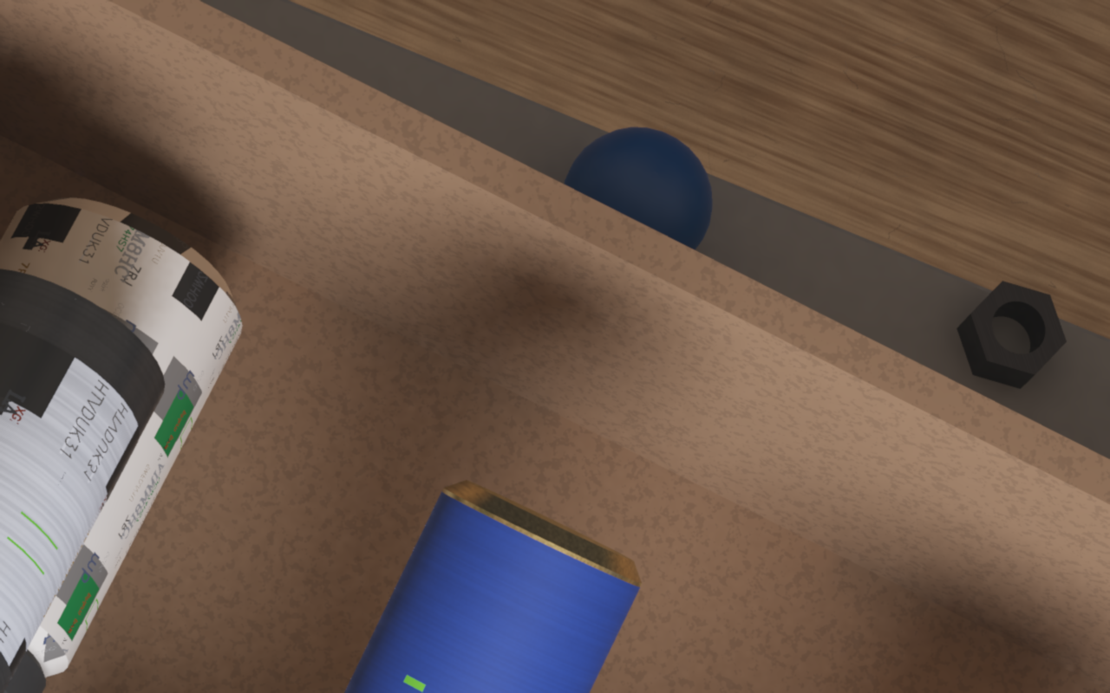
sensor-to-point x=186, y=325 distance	979 millimetres.
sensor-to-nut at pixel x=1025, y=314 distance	1093 millimetres.
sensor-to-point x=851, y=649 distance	1053 millimetres.
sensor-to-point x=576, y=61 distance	1957 millimetres.
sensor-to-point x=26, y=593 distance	885 millimetres.
